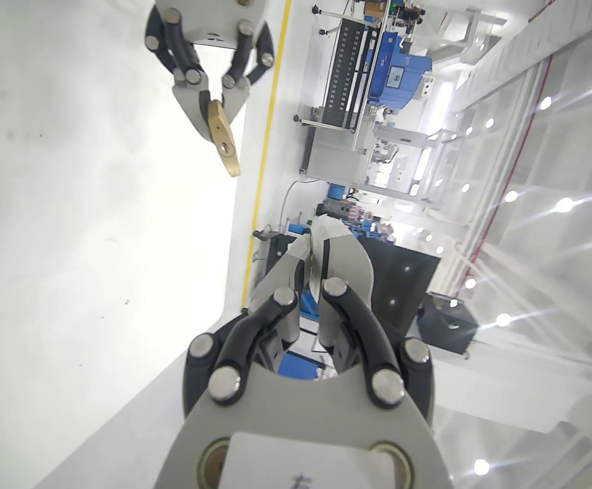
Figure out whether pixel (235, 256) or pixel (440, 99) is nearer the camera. pixel (235, 256)
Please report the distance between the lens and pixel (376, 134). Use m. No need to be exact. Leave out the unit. 3.0
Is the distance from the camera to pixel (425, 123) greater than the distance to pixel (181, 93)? yes
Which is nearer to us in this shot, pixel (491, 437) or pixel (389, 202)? pixel (491, 437)
